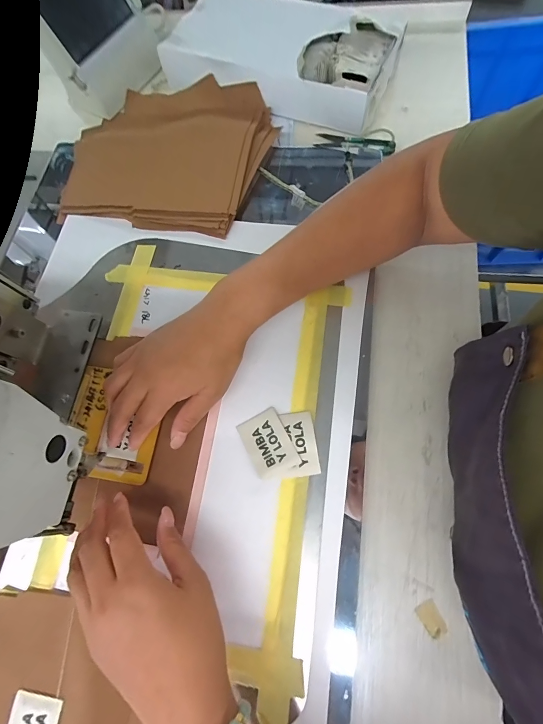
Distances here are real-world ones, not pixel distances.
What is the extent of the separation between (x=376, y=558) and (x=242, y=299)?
0.836ft

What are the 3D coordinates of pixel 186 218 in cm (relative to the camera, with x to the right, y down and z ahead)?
(-10.3, -17.3, 39.5)

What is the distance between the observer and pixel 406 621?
273mm

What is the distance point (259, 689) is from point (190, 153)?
571mm

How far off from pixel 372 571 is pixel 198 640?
0.153 metres

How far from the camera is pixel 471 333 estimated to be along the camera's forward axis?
13.41 inches

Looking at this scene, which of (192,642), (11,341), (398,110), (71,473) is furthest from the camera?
(398,110)

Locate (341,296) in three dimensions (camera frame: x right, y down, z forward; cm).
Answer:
(7.5, -7.0, 35.0)

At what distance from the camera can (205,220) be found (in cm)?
39.1

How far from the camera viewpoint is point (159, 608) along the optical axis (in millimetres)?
215

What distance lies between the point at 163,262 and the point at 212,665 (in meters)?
0.372

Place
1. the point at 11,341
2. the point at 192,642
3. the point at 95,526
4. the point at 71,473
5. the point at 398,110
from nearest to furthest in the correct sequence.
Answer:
the point at 192,642, the point at 71,473, the point at 95,526, the point at 11,341, the point at 398,110

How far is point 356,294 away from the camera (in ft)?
1.152

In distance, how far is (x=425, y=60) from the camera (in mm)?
461

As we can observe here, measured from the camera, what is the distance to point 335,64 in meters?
0.435

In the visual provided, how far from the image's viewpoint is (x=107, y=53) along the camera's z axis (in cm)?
46.7

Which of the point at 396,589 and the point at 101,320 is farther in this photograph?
the point at 101,320

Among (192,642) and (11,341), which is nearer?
(192,642)

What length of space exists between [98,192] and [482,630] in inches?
23.37

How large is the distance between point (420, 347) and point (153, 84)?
55.8 centimetres

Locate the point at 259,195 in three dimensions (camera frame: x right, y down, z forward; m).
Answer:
(-0.015, -0.206, 0.405)

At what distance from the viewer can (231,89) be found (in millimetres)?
463

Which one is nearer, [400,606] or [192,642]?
[192,642]
